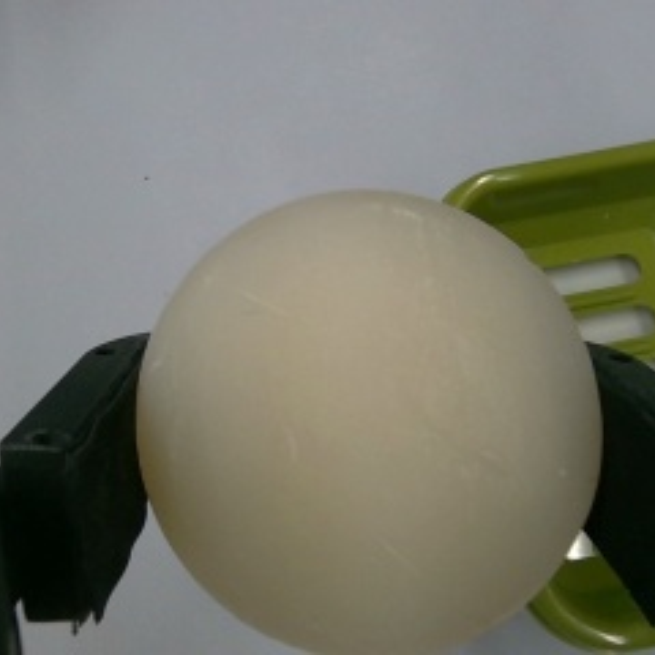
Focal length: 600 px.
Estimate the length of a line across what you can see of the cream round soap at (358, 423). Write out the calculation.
Real span ~ 6.1 cm
Edge pixels: (137, 423), (599, 423)
Span in the image = 599 - 137 = 462 px
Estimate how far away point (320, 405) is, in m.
0.071
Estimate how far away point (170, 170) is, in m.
0.220
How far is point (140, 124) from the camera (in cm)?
22.6
